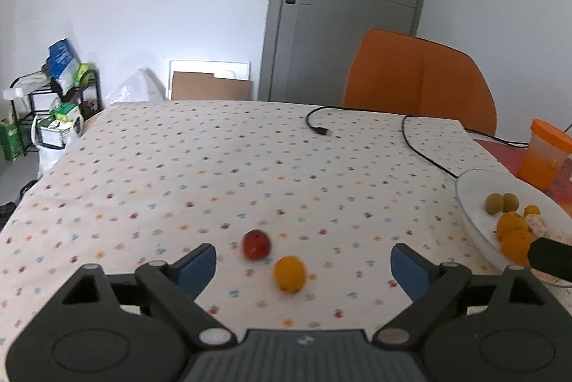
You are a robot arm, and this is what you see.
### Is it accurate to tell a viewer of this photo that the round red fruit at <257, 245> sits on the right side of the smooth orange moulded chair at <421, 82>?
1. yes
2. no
2

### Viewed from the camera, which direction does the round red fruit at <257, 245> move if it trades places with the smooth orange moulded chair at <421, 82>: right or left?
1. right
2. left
1

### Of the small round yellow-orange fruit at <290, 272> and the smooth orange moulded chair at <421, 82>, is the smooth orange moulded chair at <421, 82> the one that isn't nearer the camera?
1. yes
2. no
1

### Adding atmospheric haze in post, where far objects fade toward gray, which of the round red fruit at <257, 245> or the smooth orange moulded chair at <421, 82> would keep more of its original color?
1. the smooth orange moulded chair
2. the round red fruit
2

